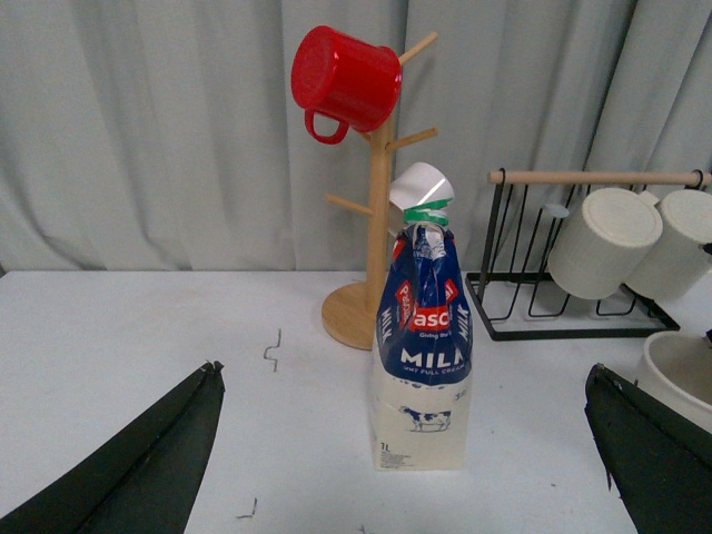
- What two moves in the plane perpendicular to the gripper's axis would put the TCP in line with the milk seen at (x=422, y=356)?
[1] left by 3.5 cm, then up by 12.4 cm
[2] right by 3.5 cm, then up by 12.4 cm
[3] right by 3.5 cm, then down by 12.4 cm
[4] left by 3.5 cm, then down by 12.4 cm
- 3
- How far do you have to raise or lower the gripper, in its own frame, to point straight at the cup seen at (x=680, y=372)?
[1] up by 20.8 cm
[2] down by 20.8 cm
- 2
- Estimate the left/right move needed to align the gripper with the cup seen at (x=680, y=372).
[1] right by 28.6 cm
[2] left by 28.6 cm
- 1
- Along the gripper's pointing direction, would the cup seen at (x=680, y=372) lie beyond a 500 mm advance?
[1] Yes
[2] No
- 2
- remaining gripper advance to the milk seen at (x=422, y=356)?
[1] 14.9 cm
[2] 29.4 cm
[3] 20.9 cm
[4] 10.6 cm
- 1
